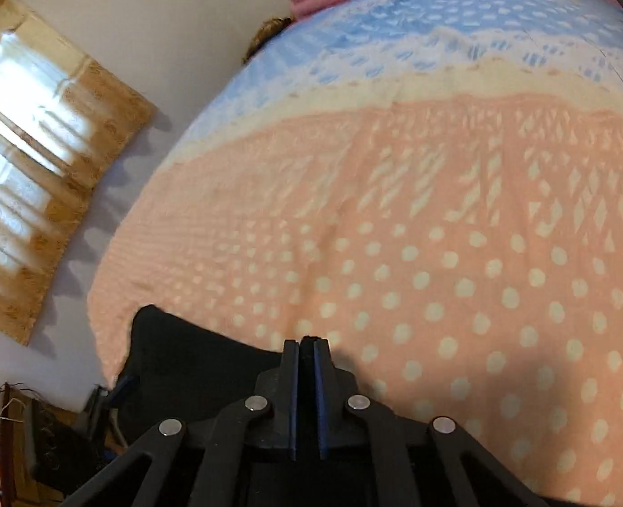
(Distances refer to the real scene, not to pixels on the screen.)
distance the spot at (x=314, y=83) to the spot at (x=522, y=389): 433 mm
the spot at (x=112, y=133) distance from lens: 1086 mm
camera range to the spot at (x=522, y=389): 83 mm
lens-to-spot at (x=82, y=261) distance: 1107 mm
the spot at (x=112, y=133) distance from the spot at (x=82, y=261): 693 mm
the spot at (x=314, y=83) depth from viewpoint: 369 mm
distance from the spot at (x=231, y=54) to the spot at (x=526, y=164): 2095 mm
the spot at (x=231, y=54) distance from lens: 1562 mm
